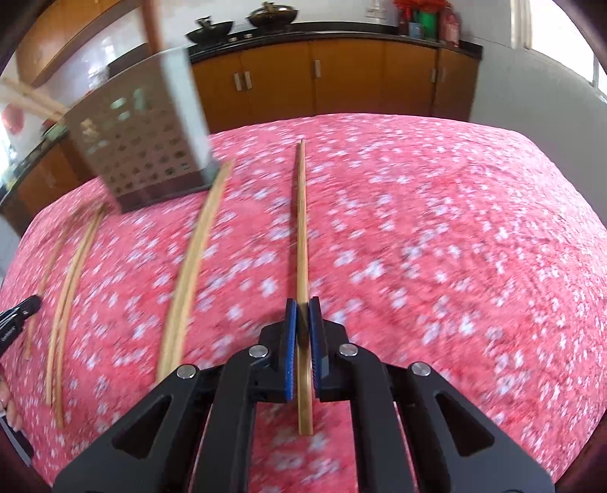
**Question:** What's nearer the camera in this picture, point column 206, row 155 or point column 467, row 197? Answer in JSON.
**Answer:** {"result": "point column 467, row 197"}

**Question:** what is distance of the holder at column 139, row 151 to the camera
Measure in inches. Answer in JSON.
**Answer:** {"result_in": 6.5}

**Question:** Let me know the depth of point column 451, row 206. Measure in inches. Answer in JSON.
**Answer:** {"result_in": 6.8}

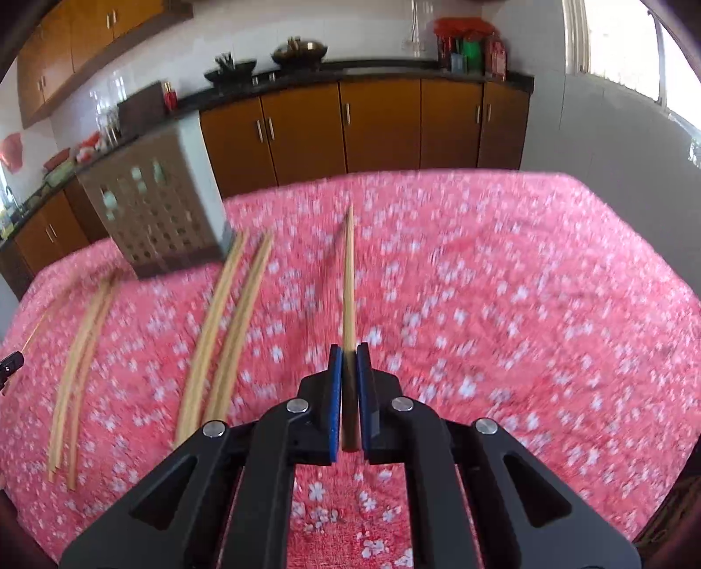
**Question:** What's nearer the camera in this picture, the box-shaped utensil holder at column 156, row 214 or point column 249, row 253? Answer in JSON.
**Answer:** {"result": "box-shaped utensil holder at column 156, row 214"}

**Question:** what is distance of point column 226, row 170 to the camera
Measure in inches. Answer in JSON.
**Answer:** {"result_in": 49.0}

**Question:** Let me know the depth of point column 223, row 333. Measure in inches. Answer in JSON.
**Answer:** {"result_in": 7.5}

